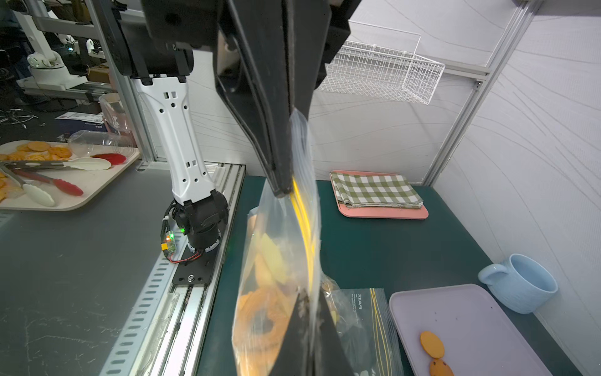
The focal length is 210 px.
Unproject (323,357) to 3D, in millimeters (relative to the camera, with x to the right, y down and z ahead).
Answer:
(5, 48, 62)

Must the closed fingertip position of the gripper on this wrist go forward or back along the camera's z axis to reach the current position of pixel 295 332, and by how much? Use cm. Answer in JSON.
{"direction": "back", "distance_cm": 2.3}

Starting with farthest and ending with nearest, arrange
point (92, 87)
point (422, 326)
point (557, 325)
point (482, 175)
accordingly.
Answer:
point (92, 87) > point (482, 175) > point (557, 325) > point (422, 326)

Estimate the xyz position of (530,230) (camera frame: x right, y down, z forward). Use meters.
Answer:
(0.574, 0.115, 0.545)

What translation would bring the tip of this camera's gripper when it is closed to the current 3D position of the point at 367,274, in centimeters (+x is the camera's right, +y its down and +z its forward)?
(14.4, 15.7, 42.0)

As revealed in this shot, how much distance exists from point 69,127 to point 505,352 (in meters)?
1.29

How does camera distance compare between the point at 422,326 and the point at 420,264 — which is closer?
the point at 422,326

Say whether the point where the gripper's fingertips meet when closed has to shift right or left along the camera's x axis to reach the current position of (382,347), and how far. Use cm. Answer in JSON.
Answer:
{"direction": "right", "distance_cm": 14.1}

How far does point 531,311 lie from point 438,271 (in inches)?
8.50

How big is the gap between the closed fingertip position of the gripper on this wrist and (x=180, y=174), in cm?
35.3

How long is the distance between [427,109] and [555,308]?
1.894ft

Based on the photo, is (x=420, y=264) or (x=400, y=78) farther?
(x=400, y=78)

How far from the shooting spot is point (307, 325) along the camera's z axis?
0.245 ft

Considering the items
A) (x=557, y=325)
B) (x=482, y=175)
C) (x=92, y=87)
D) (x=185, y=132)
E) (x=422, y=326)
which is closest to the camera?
(x=185, y=132)

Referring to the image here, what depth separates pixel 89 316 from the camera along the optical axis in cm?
36.0

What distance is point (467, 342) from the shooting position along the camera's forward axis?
43.1 cm

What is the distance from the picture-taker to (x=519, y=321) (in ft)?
1.60

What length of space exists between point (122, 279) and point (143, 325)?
10.7cm

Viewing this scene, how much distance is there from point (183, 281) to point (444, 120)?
894 mm

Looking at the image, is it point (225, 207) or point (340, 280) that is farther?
point (340, 280)

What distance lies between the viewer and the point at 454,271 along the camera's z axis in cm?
56.7

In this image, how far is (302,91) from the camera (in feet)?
0.33

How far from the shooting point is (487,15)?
1.923ft

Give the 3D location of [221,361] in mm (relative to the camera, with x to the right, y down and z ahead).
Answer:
(-143, 273, 346)

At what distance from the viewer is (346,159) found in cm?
79.3

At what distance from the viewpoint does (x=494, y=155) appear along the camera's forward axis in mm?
649

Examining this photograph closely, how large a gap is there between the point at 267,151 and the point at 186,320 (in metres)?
0.42
